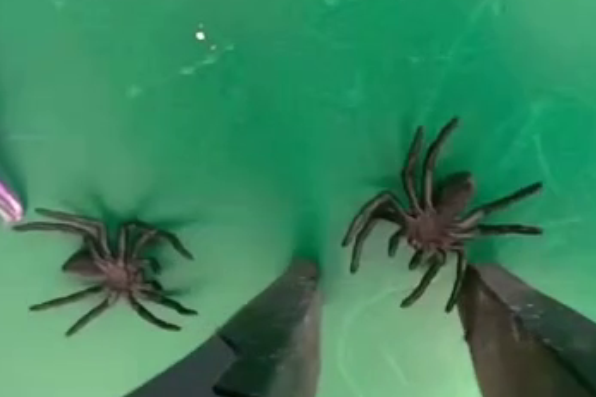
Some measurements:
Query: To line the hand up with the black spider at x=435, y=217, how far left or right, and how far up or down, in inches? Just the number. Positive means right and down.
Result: (+0.1, -0.7)
